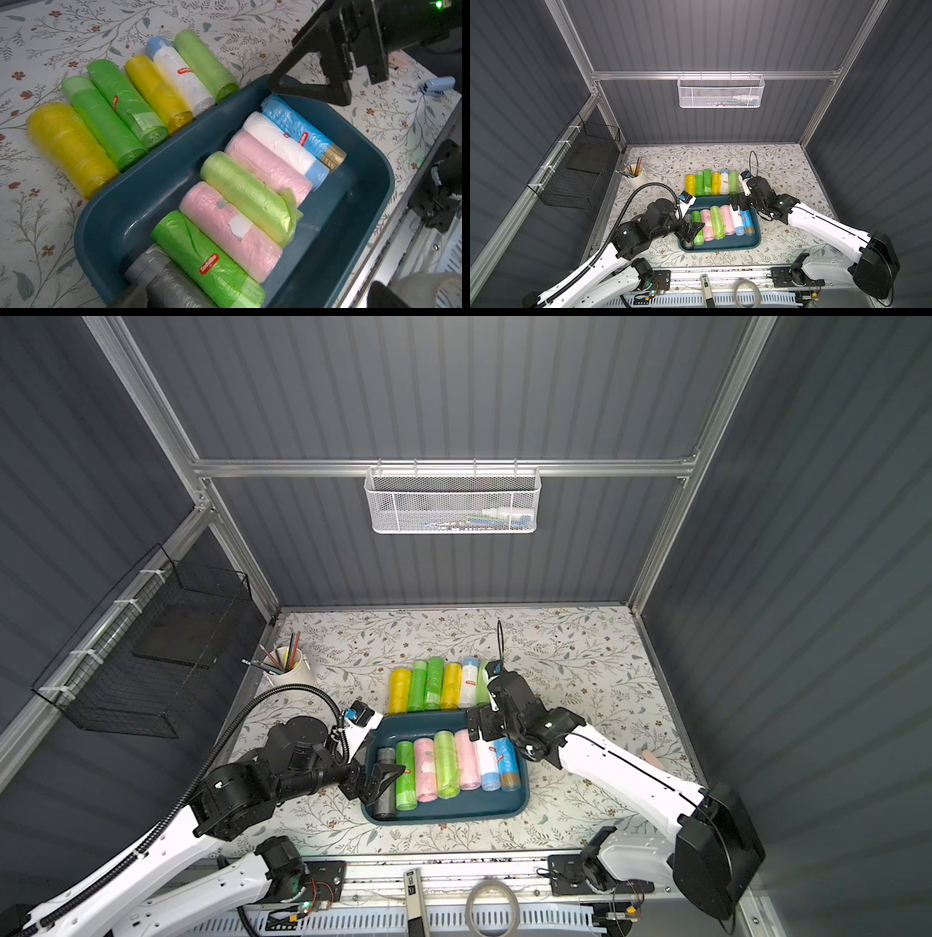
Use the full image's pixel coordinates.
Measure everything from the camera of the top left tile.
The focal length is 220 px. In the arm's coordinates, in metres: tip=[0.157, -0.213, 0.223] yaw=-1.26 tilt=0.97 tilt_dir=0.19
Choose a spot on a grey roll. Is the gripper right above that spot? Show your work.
Grey roll: pixel (184, 305)
Spot straight below the gripper: (226, 293)
Error right in the picture: about -0.043 m
Error up in the picture: about -0.012 m
Picture right, in the arm's axes = (cos(yaw), sin(yaw)) = (cos(-1.26), sin(-1.26)) = (0.306, -0.952)
Picture up, in the arm's axes = (-sin(yaw), cos(yaw)) = (0.952, 0.306)
Move = error right * picture right + error up * picture up = -0.043 * (0.306, -0.952) + (-0.012) * (0.952, 0.306) = (-0.025, 0.037) m
Target = tip + move = (0.157, -0.213) + (-0.025, 0.037) = (0.132, -0.176) m
Length of the move = sqrt((-0.025)^2 + 0.037^2) = 0.045 m
Lined up (within 0.02 m)? 0.045 >= 0.02, so no
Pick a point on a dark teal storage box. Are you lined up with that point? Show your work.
Dark teal storage box: pixel (381, 174)
Spot straight below the gripper: (226, 293)
Error right in the picture: about 0.215 m
Error up in the picture: about 0.142 m
Picture right, in the arm's axes = (cos(yaw), sin(yaw)) = (cos(-1.26), sin(-1.26)) = (0.306, -0.952)
Picture up, in the arm's axes = (-sin(yaw), cos(yaw)) = (0.952, 0.306)
Move = error right * picture right + error up * picture up = 0.215 * (0.306, -0.952) + 0.142 * (0.952, 0.306) = (0.201, -0.161) m
Target = tip + move = (0.157, -0.213) + (0.201, -0.161) = (0.358, -0.374) m
Length of the move = sqrt(0.201^2 + (-0.161)^2) = 0.258 m
Lined up (within 0.02 m)? 0.258 >= 0.02, so no
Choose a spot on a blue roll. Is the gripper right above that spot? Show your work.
Blue roll: pixel (299, 129)
Spot straight below the gripper: (226, 293)
Error right in the picture: about 0.099 m
Error up in the picture: about 0.211 m
Picture right, in the arm's axes = (cos(yaw), sin(yaw)) = (cos(-1.26), sin(-1.26)) = (0.306, -0.952)
Picture up, in the arm's axes = (-sin(yaw), cos(yaw)) = (0.952, 0.306)
Move = error right * picture right + error up * picture up = 0.099 * (0.306, -0.952) + 0.211 * (0.952, 0.306) = (0.231, -0.030) m
Target = tip + move = (0.157, -0.213) + (0.231, -0.030) = (0.388, -0.243) m
Length of the move = sqrt(0.231^2 + (-0.030)^2) = 0.233 m
Lined up (within 0.02 m)? 0.233 >= 0.02, so no
